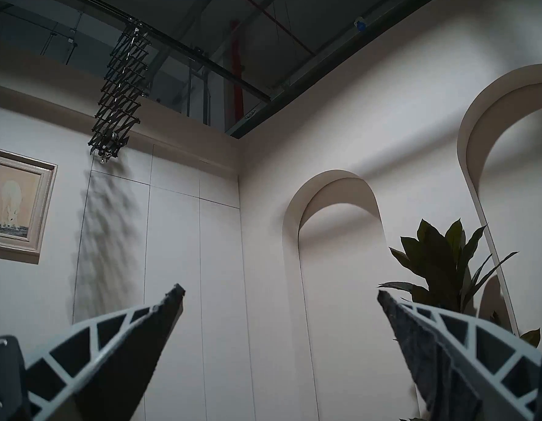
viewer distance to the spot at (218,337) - 79.7in.
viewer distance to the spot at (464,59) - 58.2in.
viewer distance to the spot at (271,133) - 102.5in.
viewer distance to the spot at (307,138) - 88.6in.
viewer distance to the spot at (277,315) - 81.1in.
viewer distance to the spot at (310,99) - 91.9in.
